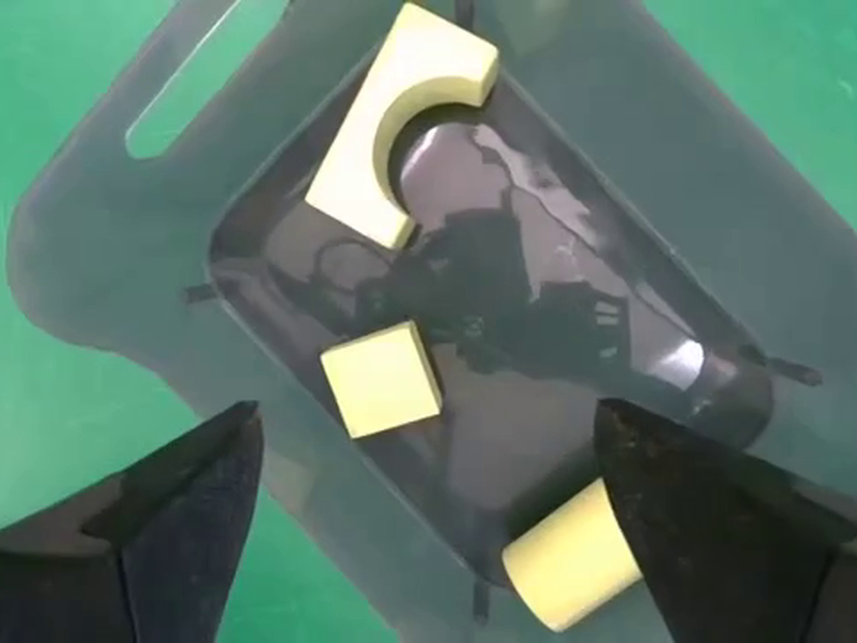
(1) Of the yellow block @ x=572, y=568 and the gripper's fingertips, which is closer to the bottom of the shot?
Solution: The yellow block @ x=572, y=568 is closer to the bottom edge than the gripper's fingertips.
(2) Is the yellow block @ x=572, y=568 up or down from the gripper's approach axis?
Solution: It's down.
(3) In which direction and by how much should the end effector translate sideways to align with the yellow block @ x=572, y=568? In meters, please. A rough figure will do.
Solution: From here, 0.05 meters to the right.
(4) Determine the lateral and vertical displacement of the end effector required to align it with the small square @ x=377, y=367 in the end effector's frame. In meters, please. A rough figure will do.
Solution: You'd move 0.01 meters to the left and 0.02 meters down.
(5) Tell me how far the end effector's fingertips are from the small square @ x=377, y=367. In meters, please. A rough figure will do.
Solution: Distance is 0.07 meters.
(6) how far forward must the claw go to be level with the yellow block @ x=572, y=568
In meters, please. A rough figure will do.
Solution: 0.04 meters more.
